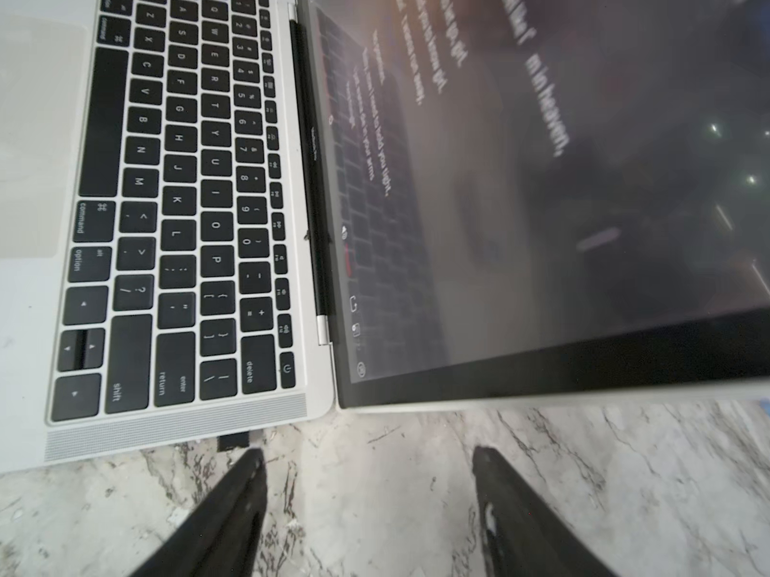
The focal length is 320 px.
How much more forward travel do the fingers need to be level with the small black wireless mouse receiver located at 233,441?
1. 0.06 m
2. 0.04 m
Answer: 2
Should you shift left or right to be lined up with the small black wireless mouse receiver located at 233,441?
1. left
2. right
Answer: 1
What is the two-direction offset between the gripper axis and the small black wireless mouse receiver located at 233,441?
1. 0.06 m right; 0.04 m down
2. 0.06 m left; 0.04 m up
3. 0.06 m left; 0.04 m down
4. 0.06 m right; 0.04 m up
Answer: 3
